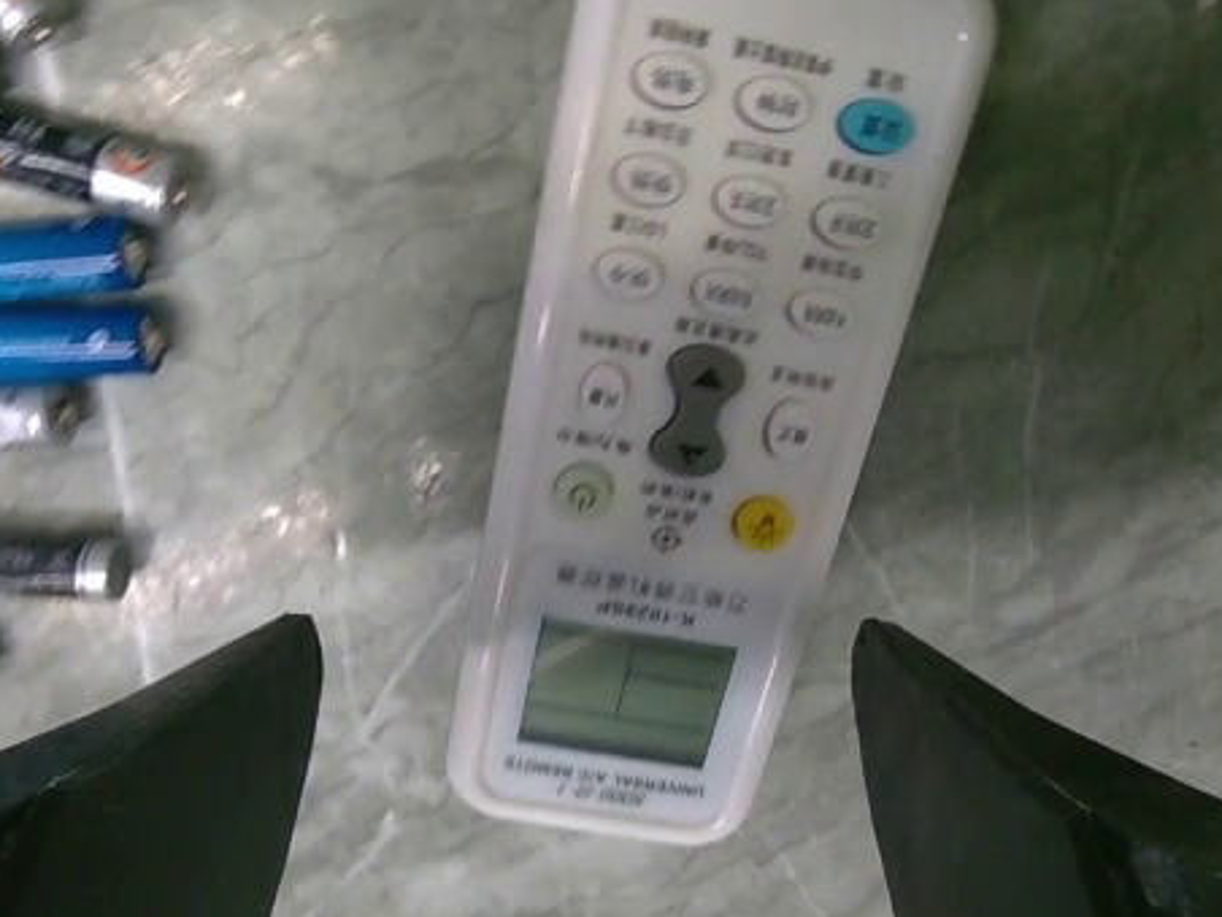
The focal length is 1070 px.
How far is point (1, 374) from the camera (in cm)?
15.0
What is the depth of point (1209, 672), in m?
0.186
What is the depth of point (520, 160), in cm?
14.8
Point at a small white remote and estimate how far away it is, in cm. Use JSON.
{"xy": [777, 68], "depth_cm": 12.5}
